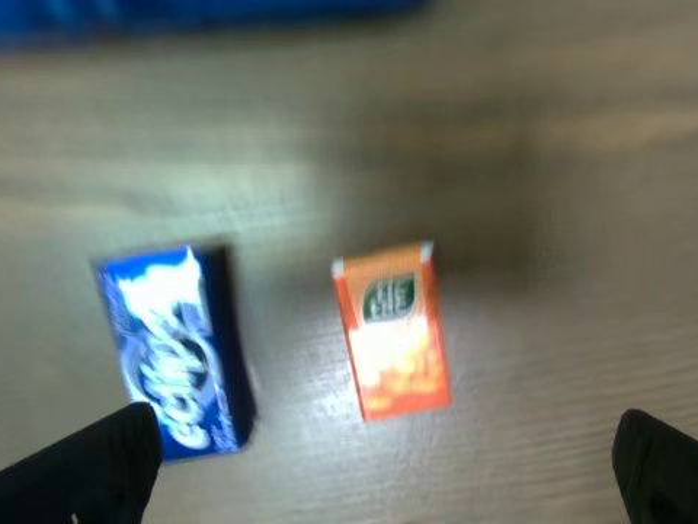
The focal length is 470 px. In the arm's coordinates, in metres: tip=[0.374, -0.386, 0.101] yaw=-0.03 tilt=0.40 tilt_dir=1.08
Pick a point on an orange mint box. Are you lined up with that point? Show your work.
Orange mint box: pixel (384, 281)
Going straight down, the gripper lands at: (348, 330)
Offset right in the picture ≈ 0.013 m
Offset up in the picture ≈ 0.018 m
Picture right, in the arm's axes = (cos(yaw), sin(yaw)) = (cos(-0.03), sin(-0.03)) = (1.000, -0.030)
Picture up, in the arm's axes = (-sin(yaw), cos(yaw)) = (0.030, 1.000)
Move = offset right × picture right + offset up × picture up = 0.013 × (1.000, -0.030) + 0.018 × (0.030, 1.000) = (0.014, 0.018) m
Goal = tip + move = (0.374, -0.386) + (0.014, 0.018) = (0.388, -0.368) m
Length of the move = √(0.014² + 0.018²) = 0.023 m
Lined up (within 0.02 m)? 0.023 ≥ 0.02, so no
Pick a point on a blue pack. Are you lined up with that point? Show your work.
Blue pack: pixel (165, 288)
Going straight down, the gripper lands at: (348, 330)
Offset right in the picture ≈ -0.069 m
Offset up in the picture ≈ 0.016 m
Picture right, in the arm's axes = (cos(yaw), sin(yaw)) = (cos(-0.03), sin(-0.03)) = (1.000, -0.030)
Picture up, in the arm's axes = (-sin(yaw), cos(yaw)) = (0.030, 1.000)
Move = offset right × picture right + offset up × picture up = -0.069 × (1.000, -0.030) + 0.016 × (0.030, 1.000) = (-0.069, 0.018) m
Goal = tip + move = (0.374, -0.386) + (-0.069, 0.018) = (0.305, -0.368) m
Length of the move = √((-0.069)² + 0.018²) = 0.071 m
Lined up (within 0.02 m)? 0.071 ≥ 0.02, so no
